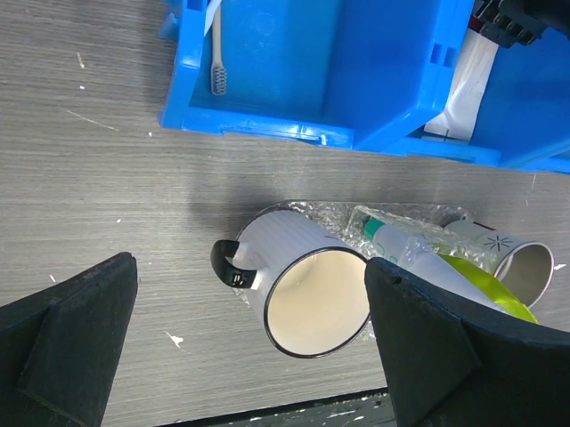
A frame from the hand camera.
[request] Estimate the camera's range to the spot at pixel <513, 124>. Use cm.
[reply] 34.8 centimetres or so.
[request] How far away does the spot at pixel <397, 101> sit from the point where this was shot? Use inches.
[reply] Depth: 9.8 inches.
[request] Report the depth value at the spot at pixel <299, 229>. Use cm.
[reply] Estimated at 29.2 centimetres.
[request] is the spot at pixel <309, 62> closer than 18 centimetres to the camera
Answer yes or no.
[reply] no
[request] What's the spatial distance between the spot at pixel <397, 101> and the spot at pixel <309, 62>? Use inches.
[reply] They're about 3.9 inches apart.
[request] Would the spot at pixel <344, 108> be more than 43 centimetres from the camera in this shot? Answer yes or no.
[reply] no
